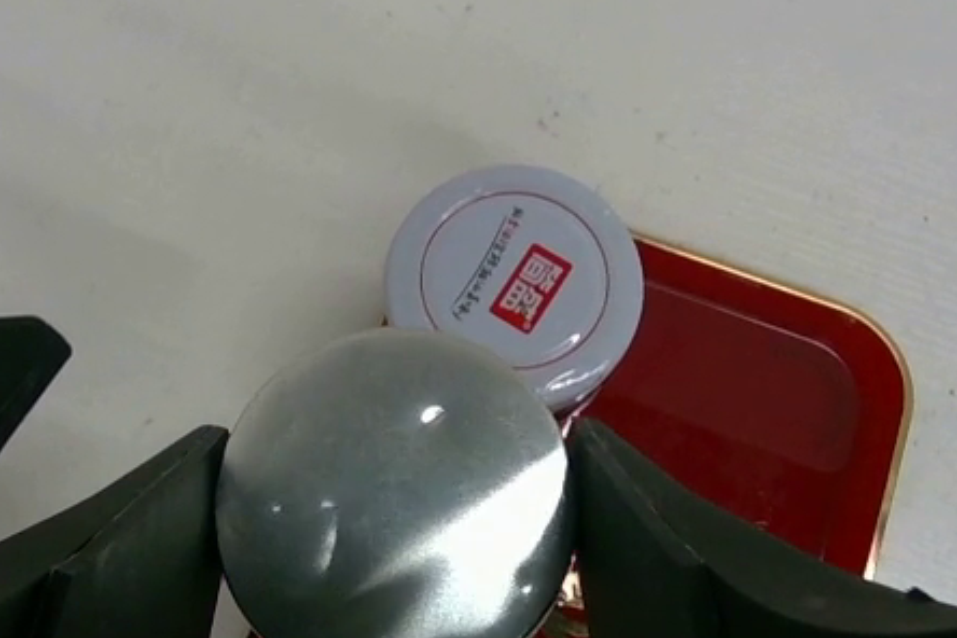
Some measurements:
### Moving forward 40 mm along where it's aimed, does the hand stay short of the red tray @ (757,389)?
A. Yes
B. No
A

### L/R offset to the red tray @ (757,389) from the tips?
A. left 117 mm
B. right 117 mm
B

